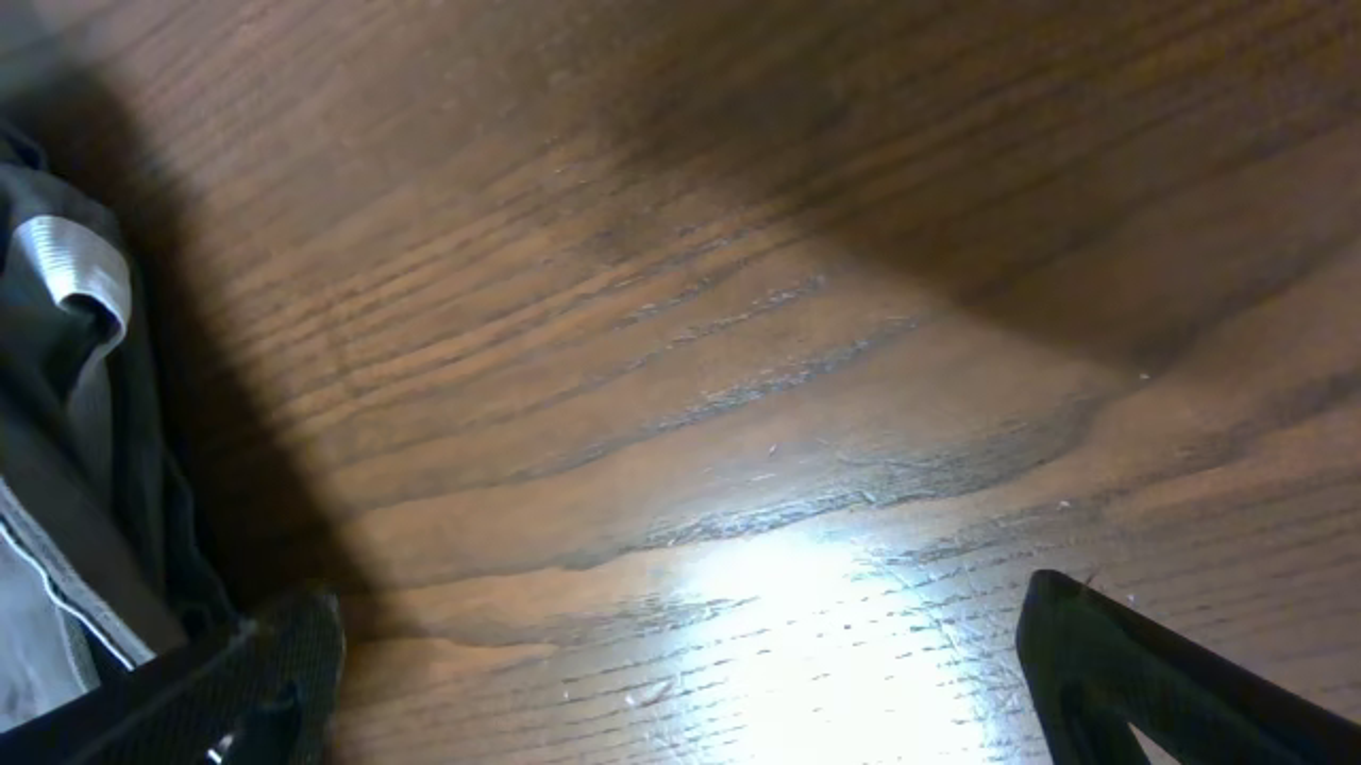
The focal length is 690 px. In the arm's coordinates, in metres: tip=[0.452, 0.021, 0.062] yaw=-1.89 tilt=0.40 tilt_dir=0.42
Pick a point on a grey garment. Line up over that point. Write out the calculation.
Grey garment: at (101, 559)
Where the gripper would land: (759, 487)
Gap right in the picture ≈ -0.152 m
Gap up in the picture ≈ -0.020 m
Picture right, in the arm's axes = (cos(yaw), sin(yaw)) = (cos(-1.89), sin(-1.89)) = (-0.314, -0.949)
Picture up, in the arm's axes = (-sin(yaw), cos(yaw)) = (0.949, -0.314)
Move = gap right * picture right + gap up * picture up = -0.152 * (-0.314, -0.949) + (-0.020) * (0.949, -0.314) = (0.029, 0.151) m
New position = tip + move = (0.452, 0.021) + (0.029, 0.151) = (0.481, 0.172) m
Distance to move = sqrt(0.029^2 + 0.151^2) = 0.154 m
Lined up before the move (within 0.02 m)? 0.154 >= 0.02, so no
